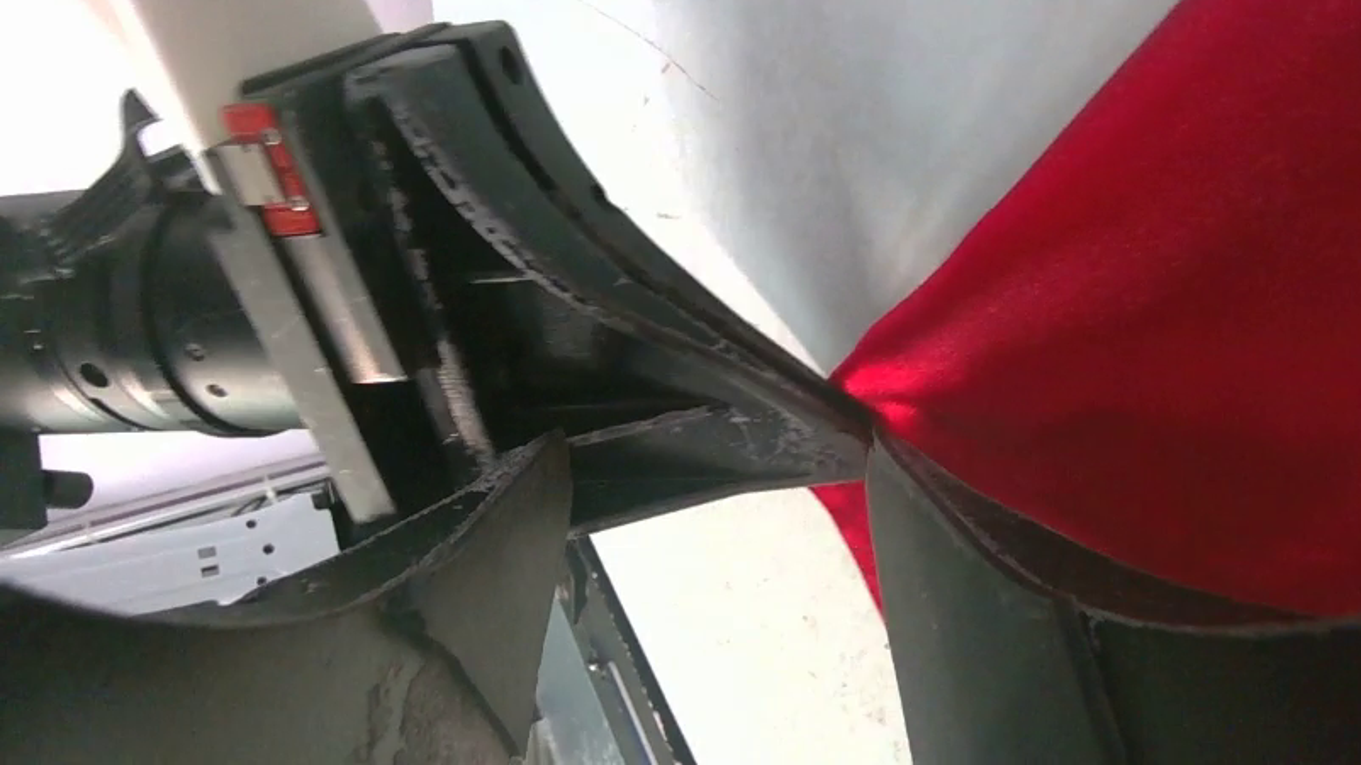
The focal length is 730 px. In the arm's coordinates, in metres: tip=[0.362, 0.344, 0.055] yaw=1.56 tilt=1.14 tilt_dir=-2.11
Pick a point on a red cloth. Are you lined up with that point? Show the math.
Red cloth: at (1156, 362)
Where the gripper would land if it went straight down: (787, 422)
Gap right in the picture ≈ 0.060 m
Gap up in the picture ≈ 0.033 m
Picture right, in the arm's axes = (cos(yaw), sin(yaw)) = (cos(1.56), sin(1.56)) = (0.011, 1.000)
Picture up, in the arm's axes = (-sin(yaw), cos(yaw)) = (-1.000, 0.011)
Move = gap right × picture right + gap up × picture up = 0.060 × (0.011, 1.000) + 0.033 × (-1.000, 0.011) = (-0.032, 0.060) m
New position = tip + move = (0.362, 0.344) + (-0.032, 0.060) = (0.330, 0.404) m
Distance to move = √((-0.032)² + 0.060²) = 0.068 m
Lined up (within 0.02 m)? 0.068 ≥ 0.02, so no
